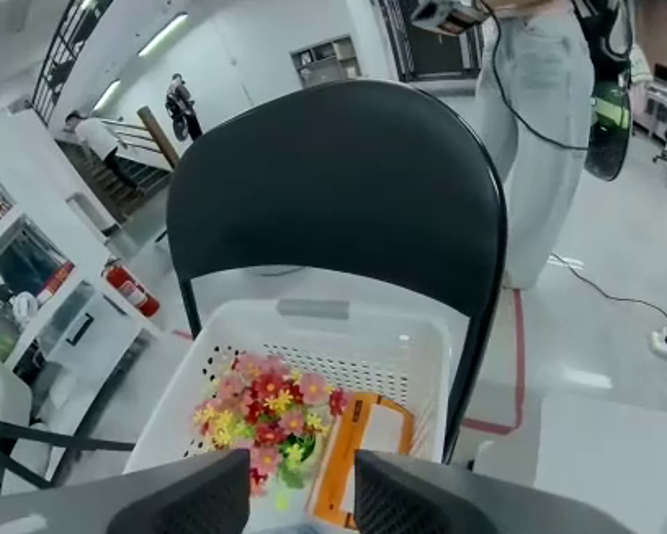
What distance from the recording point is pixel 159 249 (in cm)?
176.0

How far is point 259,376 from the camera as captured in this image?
0.758 feet

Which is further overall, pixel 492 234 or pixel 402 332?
pixel 402 332

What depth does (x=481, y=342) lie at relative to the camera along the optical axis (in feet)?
0.677

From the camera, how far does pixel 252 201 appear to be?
279mm

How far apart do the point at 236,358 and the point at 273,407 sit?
8.7 cm

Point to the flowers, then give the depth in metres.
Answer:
(259, 400), 0.214 metres

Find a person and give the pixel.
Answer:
(546, 35)

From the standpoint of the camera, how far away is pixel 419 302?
100.1cm

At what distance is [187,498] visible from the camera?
0.132 feet

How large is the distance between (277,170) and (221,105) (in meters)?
4.796

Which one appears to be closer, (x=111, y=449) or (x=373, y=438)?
(x=373, y=438)

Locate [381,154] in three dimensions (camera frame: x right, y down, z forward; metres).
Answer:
(0.041, -0.096, 0.211)

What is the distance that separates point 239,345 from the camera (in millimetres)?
294

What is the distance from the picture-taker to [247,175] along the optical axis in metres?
0.271

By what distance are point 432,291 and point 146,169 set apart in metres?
4.945

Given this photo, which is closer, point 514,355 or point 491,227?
point 491,227

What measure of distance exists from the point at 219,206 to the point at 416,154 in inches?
9.03

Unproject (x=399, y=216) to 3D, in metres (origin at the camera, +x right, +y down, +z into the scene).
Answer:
(0.057, -0.045, 0.218)
